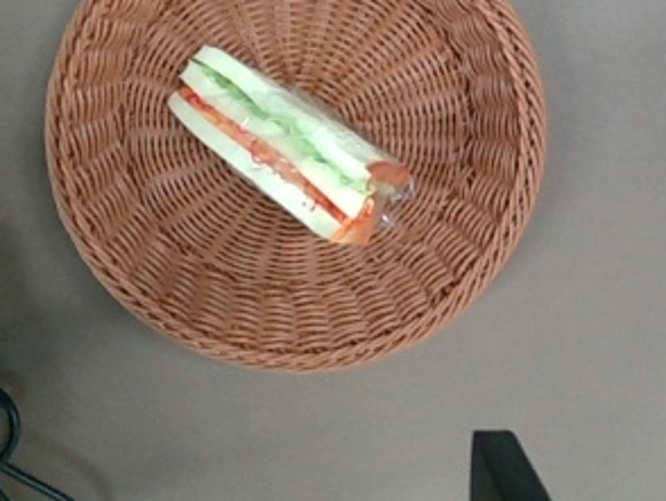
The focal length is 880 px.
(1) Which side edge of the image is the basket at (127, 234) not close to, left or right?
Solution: right
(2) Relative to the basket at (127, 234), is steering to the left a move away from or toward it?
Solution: toward
